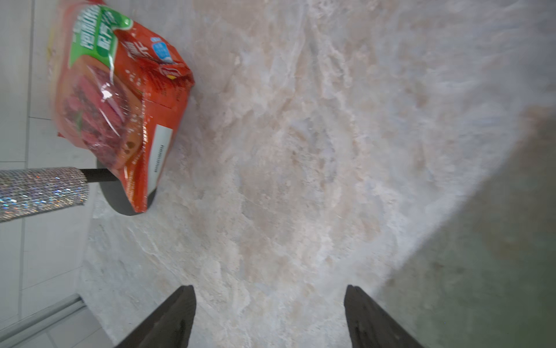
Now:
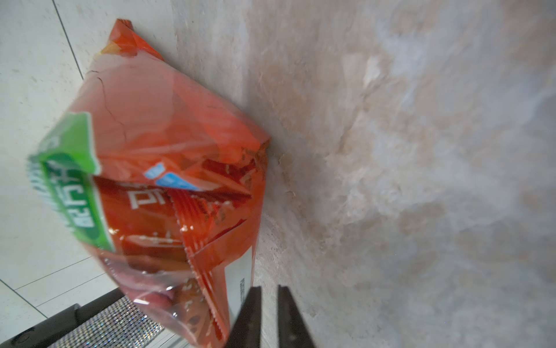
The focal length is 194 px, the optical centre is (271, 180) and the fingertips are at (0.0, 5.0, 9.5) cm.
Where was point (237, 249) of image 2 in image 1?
[166, 121]
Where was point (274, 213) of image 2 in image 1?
[187, 131]
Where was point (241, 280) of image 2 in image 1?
[161, 145]
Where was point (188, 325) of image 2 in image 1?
[125, 146]
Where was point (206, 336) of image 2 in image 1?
[132, 164]
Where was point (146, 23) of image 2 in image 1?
out of view
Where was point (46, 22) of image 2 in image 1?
out of view
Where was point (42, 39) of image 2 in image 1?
out of view
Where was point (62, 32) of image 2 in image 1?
out of view
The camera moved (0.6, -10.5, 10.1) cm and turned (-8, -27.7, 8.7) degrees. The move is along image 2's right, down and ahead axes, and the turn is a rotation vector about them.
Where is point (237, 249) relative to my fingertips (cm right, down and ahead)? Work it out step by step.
Same point in image 1: (166, 121)
Lens distortion: small, but non-square pixels can throw off triangulation
Depth ≈ 9.3 cm
Right of the camera ≈ -1.6 cm
Down from the camera ≈ 3.1 cm
Offset = (right, down, depth) - fingertips = (-1.6, 3.1, 9.3) - (0.0, 5.0, 9.5) = (-1.6, -1.9, -0.2) cm
Between the fingers? no
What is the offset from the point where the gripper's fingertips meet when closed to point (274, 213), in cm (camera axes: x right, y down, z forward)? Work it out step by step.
Same point in image 1: (187, 131)
Lens distortion: small
Corrected for the turn = (187, 131) rotated by (8, 27.7, -8.7) degrees = (276, 112)
Disparity in y = 112 - 213 = -101 px
Pixels from centre = 112 - 180 = -68 px
Depth = (focal length * move down - pixels from centre * move ahead) / disparity = (194 * (-10.5) - (-68) * 10.1) / (-101) = (-2037 - (-686.8)) / (-101) = -1350.2 / (-101) = 13.4 cm
Right of the camera ≈ 0.2 cm
Down from the camera ≈ 2.1 cm
Offset = (right, down, depth) - fingertips = (0.2, 2.1, 13.4) - (0.0, 5.0, 9.5) = (0.2, -2.9, 3.9) cm
Between the fingers? no
